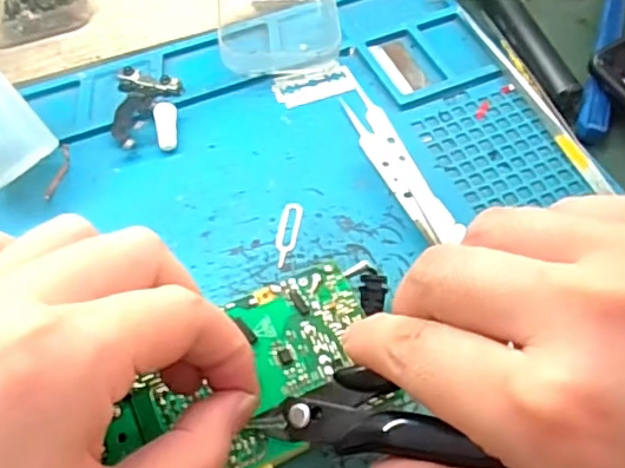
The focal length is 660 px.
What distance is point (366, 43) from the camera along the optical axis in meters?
0.35

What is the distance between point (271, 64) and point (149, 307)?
207 millimetres

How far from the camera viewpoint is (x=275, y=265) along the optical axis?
0.28 meters

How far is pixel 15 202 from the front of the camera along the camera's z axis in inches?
11.68

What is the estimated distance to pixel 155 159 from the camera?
12.25 inches

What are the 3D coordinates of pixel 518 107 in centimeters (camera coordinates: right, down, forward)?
(10.5, -6.4, 33.5)

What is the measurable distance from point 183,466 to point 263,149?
17.7 centimetres

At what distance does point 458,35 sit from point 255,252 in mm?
173

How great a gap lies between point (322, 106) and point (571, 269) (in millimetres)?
206

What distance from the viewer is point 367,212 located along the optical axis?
0.30 meters

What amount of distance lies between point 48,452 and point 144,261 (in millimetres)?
61

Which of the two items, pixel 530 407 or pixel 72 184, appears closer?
pixel 530 407

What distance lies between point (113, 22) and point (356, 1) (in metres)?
0.14

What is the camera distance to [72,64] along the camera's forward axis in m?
0.35

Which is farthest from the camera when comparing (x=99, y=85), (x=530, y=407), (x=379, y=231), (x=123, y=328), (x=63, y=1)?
(x=63, y=1)

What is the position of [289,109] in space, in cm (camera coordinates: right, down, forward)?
(-1.2, -6.3, 33.0)

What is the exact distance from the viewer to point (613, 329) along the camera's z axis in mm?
130

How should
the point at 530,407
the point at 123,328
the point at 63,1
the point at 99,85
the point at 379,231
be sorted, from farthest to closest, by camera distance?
the point at 63,1 > the point at 99,85 > the point at 379,231 > the point at 123,328 > the point at 530,407

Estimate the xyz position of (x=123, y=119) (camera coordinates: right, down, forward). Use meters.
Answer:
(-0.091, -0.055, 0.317)

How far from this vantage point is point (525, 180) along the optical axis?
0.31 metres

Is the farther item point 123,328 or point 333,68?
point 333,68

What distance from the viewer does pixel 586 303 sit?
0.441 ft

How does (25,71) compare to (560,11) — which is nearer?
(25,71)
